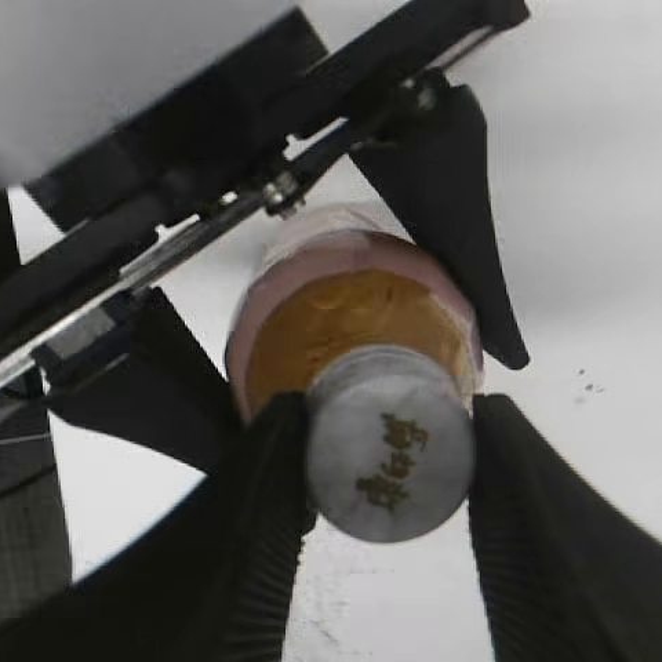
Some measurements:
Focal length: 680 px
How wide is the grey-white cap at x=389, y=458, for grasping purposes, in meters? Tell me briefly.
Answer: About 0.026 metres, judging by the image.
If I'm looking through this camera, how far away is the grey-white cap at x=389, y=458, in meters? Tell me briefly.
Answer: Approximately 0.108 metres.
